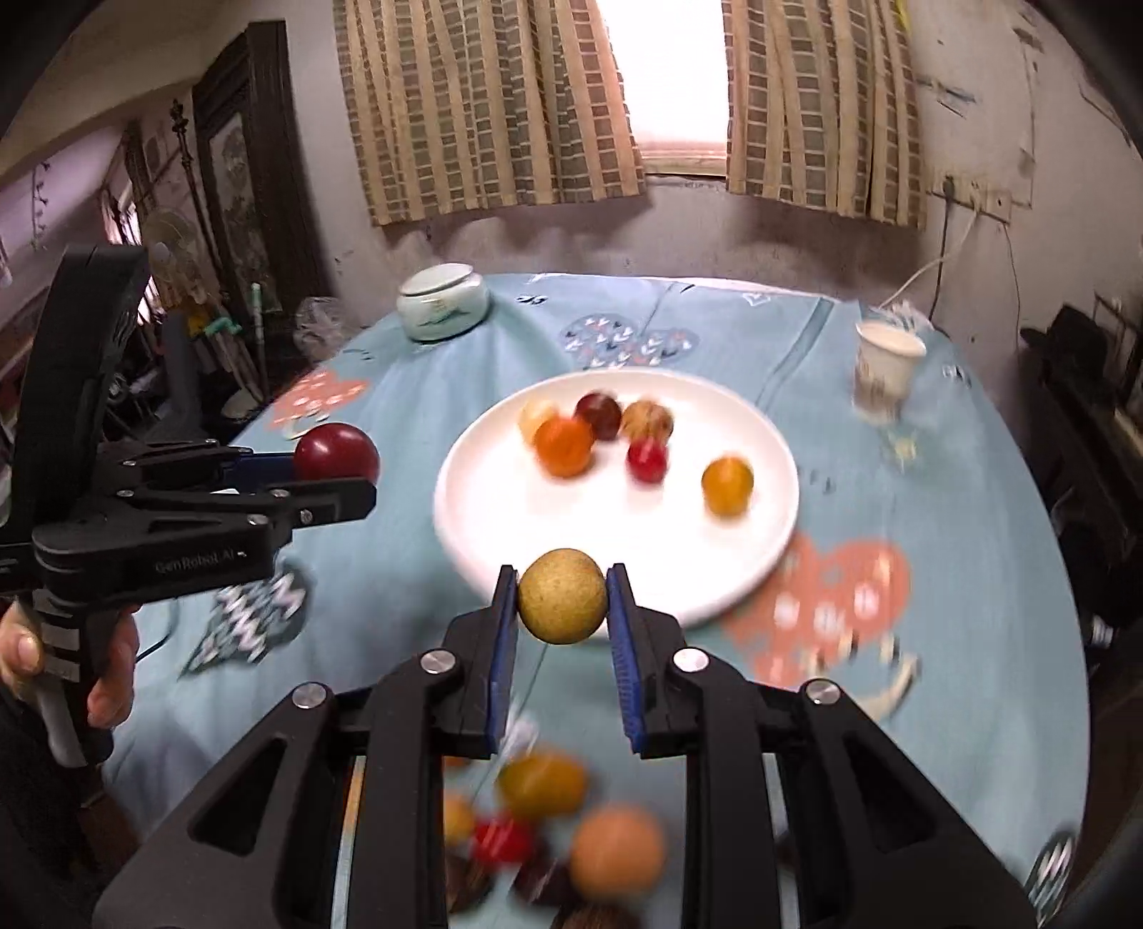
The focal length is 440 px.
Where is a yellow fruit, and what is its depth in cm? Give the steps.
Location: (561, 588)
Opposite edges: (562, 549), (562, 644)
Apparent size = 644 − 549 = 95 px
Actual size ≈ 2.6 cm
Depth = focal length × actual size / apparent size = 440 × 2.6 / 95 = 12.0 cm
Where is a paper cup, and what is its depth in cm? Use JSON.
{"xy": [891, 353], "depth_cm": 29.2}
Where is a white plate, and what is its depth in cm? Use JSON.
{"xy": [498, 507], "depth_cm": 32.5}
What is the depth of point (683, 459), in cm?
33.8
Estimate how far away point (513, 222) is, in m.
1.111
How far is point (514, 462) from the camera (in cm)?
35.9
